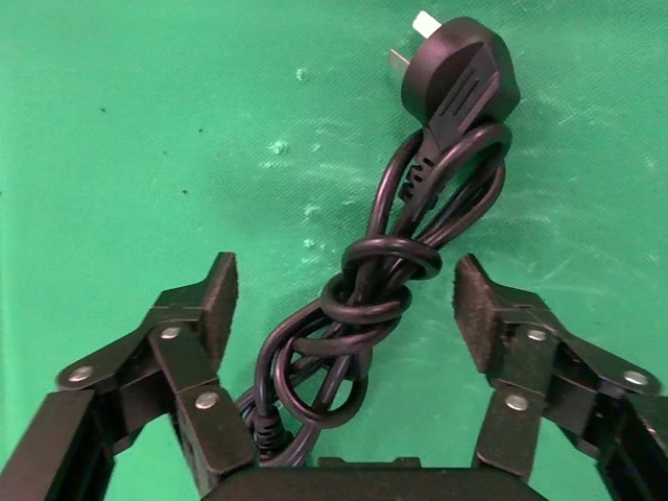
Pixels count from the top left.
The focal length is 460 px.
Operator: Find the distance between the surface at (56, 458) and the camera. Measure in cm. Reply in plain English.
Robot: 7.6 cm, roughly.
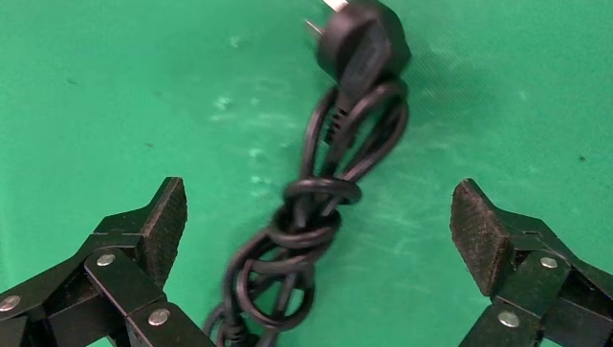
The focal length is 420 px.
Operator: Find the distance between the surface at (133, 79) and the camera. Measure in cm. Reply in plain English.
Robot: 21.8 cm, roughly.
